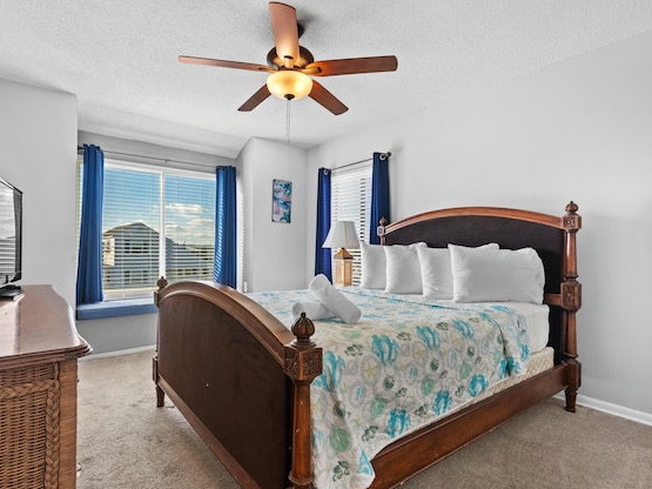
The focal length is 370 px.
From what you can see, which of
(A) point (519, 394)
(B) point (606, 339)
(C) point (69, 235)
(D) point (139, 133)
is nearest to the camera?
(A) point (519, 394)

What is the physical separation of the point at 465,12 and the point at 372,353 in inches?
82.5

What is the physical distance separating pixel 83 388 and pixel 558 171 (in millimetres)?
4090

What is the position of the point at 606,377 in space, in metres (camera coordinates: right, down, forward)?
(1.96, 0.93, 2.70)

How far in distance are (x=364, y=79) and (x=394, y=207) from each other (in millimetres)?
1437

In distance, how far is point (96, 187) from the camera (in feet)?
13.0

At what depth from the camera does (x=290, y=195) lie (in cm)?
503

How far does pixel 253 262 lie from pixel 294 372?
11.7 ft

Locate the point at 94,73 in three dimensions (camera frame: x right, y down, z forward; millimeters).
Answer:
(-1898, -1400, 2940)

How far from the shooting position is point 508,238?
3.05 meters

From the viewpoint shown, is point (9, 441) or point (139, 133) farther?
point (139, 133)

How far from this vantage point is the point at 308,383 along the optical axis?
1244 mm

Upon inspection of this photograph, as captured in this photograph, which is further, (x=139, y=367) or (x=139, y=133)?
(x=139, y=133)

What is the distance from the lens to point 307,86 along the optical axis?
234 centimetres

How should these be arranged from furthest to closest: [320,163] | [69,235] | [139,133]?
[320,163] > [139,133] > [69,235]

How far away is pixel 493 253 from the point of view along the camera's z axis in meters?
2.80

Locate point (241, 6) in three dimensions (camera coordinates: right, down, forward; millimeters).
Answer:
(-502, -1404, 2162)

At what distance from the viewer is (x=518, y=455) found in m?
2.06

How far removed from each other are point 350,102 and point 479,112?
1187 millimetres

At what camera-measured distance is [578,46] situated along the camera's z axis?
8.85 ft

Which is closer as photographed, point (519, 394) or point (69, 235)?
point (519, 394)

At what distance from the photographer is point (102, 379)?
309 cm

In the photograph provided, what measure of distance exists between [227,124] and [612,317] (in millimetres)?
3939
